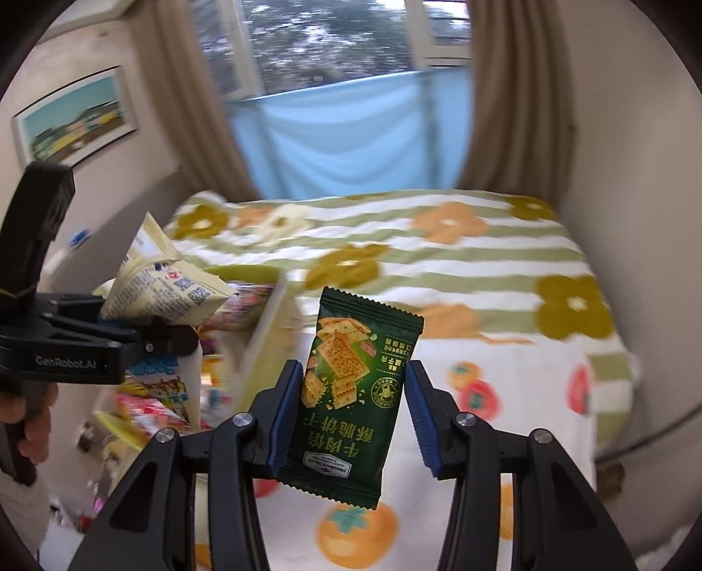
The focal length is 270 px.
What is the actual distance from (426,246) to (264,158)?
1.069 meters

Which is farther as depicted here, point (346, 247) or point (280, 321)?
point (346, 247)

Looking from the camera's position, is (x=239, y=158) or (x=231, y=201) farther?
(x=231, y=201)

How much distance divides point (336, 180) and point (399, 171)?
13.55 inches

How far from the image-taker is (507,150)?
96.4 cm

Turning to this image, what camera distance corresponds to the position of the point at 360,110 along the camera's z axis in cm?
107.5

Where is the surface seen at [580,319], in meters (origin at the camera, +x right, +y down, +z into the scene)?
(0.568, 0.047, 0.484)

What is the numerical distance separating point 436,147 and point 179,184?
4.643 feet

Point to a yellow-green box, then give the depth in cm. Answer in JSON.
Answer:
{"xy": [263, 334], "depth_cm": 29.0}

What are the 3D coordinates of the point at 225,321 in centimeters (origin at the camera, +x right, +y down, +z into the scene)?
(-15.0, 2.5, 29.7)

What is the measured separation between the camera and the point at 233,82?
100.3 cm

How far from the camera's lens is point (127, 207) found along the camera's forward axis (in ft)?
3.046

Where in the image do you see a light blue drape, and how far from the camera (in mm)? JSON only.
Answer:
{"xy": [351, 141], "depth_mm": 1195}

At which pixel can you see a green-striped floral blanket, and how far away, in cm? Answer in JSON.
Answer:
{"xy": [439, 264], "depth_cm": 74.4}

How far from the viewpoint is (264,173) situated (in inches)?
53.87

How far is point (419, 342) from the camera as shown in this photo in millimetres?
381

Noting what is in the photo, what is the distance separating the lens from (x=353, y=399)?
107 millimetres

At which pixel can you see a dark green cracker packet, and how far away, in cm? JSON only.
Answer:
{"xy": [351, 395], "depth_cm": 10.8}

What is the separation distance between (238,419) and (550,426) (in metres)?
0.346

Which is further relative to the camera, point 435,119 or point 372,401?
point 435,119

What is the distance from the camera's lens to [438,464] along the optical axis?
0.065 meters
